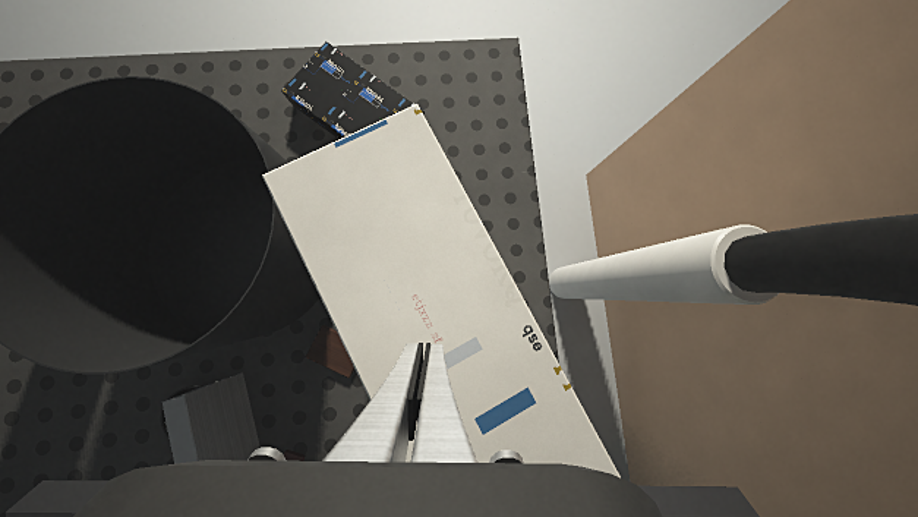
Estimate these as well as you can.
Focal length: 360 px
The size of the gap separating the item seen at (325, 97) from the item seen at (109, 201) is 6 cm.
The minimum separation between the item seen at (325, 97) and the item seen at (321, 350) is 18 cm.
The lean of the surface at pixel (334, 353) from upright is 90°.
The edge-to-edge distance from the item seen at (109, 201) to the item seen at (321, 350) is 2 cm.
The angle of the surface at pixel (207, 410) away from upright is 0°.
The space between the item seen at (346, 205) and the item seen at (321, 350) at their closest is 5 cm.
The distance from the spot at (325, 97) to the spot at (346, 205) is 29 cm.
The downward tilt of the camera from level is 84°.
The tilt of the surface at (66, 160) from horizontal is 89°.
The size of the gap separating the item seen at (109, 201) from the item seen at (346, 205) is 4 cm.
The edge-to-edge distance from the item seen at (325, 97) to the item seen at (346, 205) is 7 cm.
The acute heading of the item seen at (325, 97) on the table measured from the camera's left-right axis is 36°.
